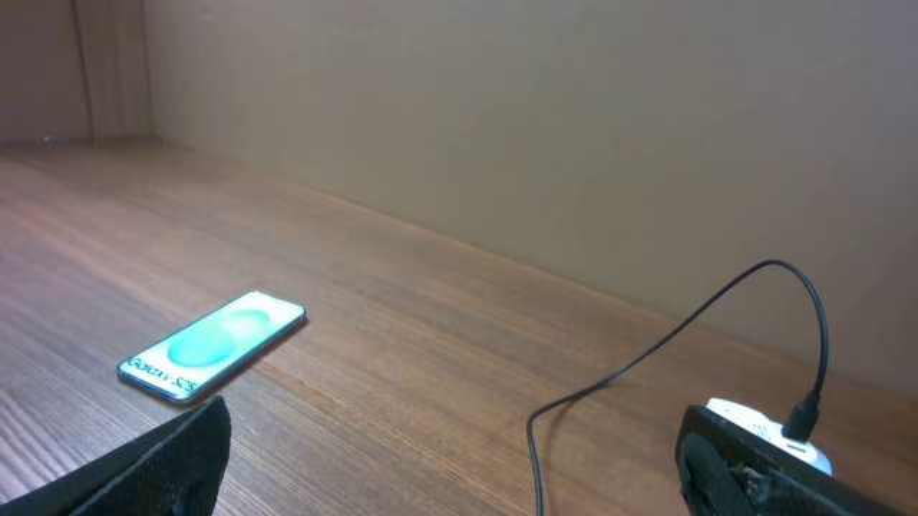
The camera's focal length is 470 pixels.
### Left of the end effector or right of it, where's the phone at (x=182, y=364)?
I'm going with left.

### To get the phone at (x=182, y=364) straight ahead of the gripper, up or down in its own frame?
Shift down.

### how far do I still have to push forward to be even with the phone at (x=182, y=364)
Approximately 0.215 m.

